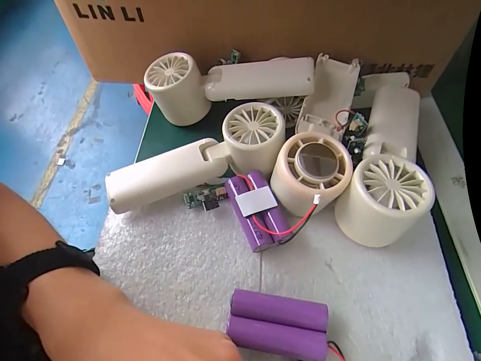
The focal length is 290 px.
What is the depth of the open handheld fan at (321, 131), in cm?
26.0
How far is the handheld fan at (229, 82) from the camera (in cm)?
29.2
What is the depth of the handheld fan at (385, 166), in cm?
25.6
